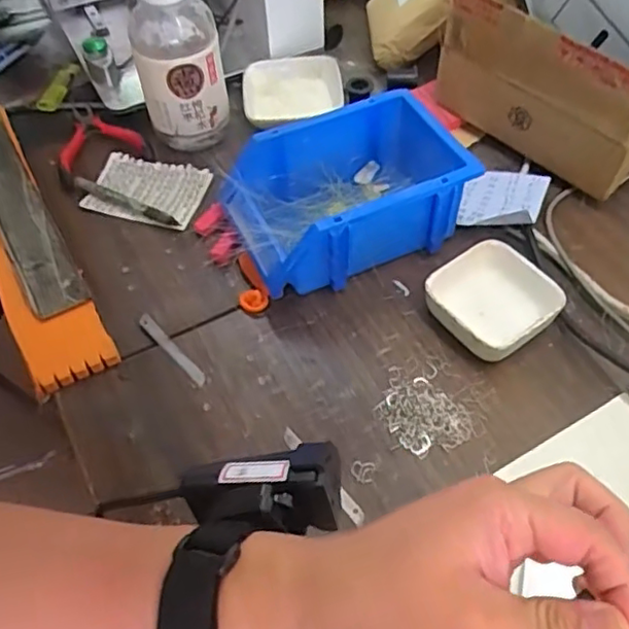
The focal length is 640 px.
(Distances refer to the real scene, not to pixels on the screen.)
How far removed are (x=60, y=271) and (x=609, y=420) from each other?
17.11 inches

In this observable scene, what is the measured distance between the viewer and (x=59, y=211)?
1.929 ft

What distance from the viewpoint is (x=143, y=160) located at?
616mm

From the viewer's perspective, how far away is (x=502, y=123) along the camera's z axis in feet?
1.933

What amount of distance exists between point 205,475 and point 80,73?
55.4 cm

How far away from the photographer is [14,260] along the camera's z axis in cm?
52.2

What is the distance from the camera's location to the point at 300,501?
0.968 ft

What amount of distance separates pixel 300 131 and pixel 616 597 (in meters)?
0.416

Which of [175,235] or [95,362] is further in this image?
[175,235]

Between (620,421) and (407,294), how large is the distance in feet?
0.594

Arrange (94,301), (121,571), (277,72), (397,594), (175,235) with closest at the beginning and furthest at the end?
1. (397,594)
2. (121,571)
3. (94,301)
4. (175,235)
5. (277,72)

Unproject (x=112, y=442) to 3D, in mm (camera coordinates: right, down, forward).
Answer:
(-140, 89, 445)

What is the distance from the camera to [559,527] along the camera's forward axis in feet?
0.801

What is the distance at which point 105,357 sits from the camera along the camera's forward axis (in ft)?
1.564

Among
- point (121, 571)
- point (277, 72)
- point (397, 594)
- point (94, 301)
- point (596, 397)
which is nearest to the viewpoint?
point (397, 594)

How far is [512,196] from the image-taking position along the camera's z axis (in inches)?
22.32

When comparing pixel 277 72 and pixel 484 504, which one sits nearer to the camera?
pixel 484 504

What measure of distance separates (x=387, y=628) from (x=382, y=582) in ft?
0.050

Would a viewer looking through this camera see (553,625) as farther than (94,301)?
No

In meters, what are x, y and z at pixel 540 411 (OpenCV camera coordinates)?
(0.161, 0.069, 0.457)

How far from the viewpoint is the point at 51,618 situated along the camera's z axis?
11.14 inches

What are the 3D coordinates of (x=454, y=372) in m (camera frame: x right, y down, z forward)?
(0.104, 0.043, 0.476)

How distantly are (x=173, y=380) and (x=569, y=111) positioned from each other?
388 millimetres
